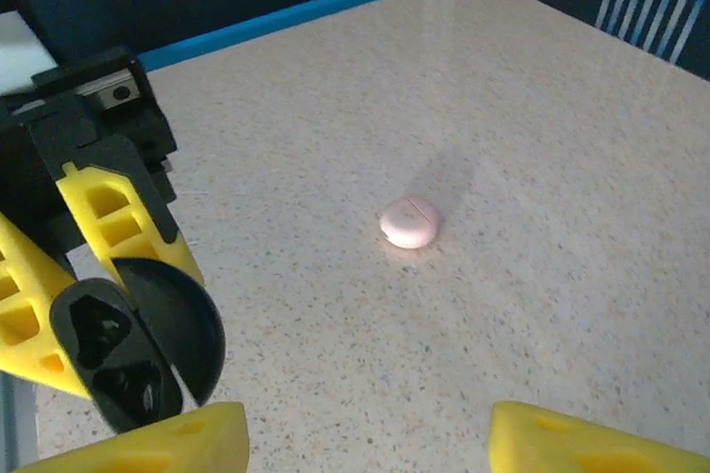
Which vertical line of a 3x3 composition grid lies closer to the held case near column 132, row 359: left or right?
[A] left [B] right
A

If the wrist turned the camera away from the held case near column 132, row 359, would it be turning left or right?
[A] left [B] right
B

